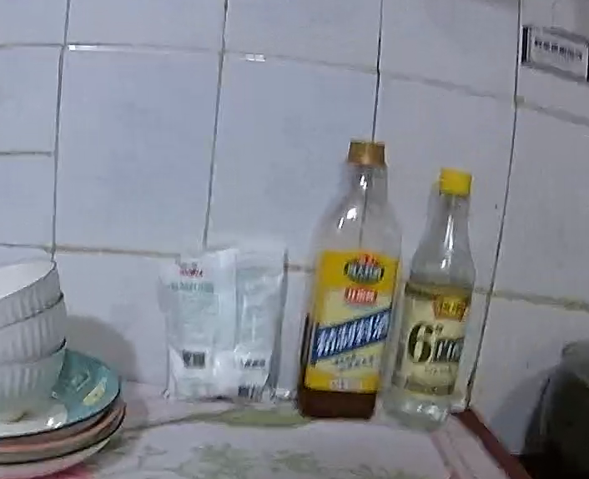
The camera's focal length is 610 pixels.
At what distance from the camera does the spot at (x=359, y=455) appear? 0.508 m.
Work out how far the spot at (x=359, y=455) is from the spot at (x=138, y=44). 0.429 m.
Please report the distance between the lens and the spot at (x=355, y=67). 0.599 m.
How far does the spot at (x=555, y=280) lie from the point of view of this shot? 0.656 m.
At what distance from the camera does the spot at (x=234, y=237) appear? 0.607 m.
